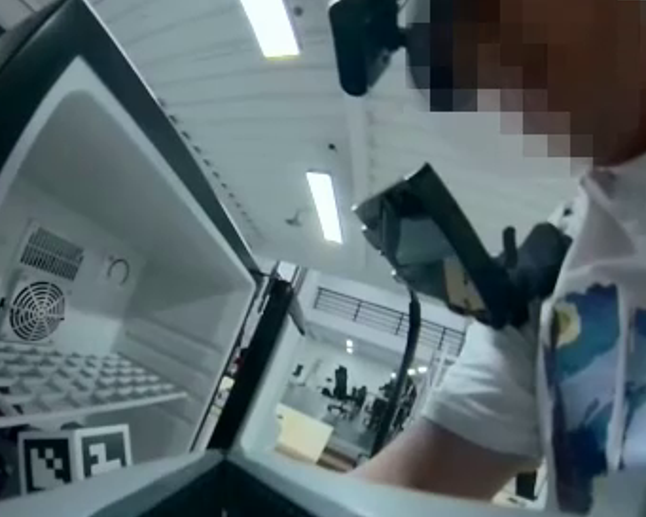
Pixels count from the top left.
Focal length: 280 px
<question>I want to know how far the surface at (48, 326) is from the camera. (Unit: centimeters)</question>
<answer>Approximately 22.5cm</answer>
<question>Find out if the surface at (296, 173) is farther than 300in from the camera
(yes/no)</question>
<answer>No</answer>
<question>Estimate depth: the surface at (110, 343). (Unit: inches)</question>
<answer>Approximately 13.2in</answer>
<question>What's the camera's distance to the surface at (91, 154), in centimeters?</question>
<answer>Approximately 13.2cm</answer>
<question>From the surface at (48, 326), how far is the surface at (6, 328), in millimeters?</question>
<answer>Approximately 54mm</answer>
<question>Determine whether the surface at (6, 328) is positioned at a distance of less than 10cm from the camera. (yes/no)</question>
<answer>No</answer>
